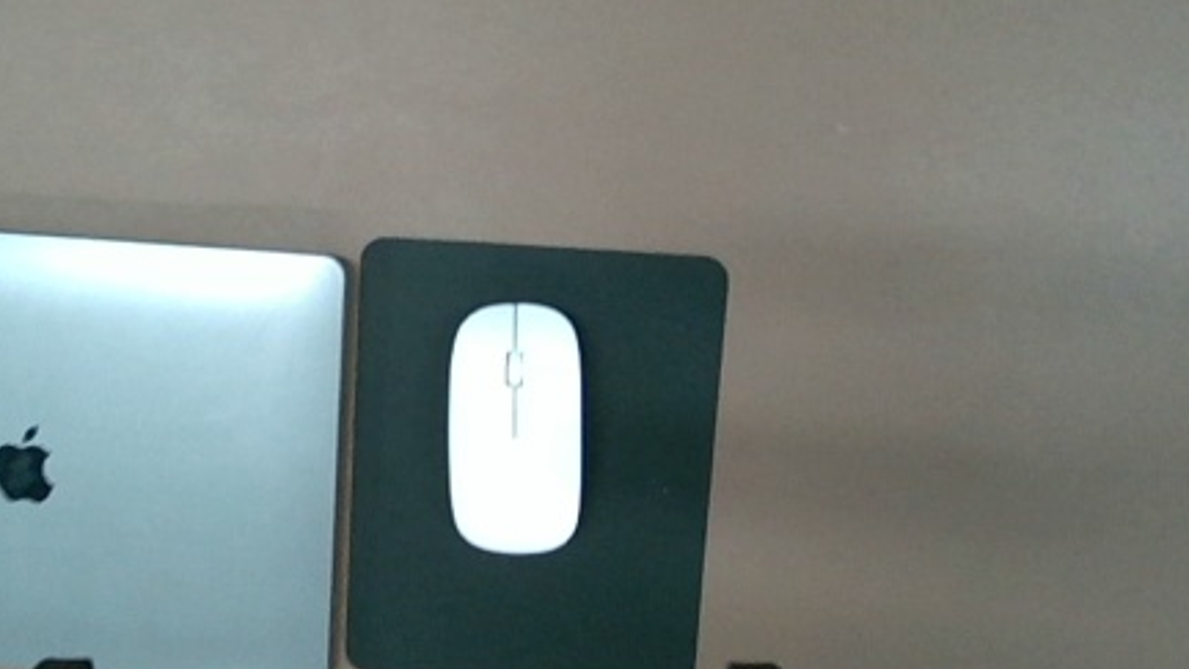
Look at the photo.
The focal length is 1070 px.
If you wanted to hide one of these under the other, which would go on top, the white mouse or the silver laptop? the silver laptop
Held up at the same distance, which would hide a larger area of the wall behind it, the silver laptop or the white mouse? the silver laptop
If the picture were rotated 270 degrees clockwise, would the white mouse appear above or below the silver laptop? above
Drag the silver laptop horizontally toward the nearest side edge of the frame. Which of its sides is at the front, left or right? left
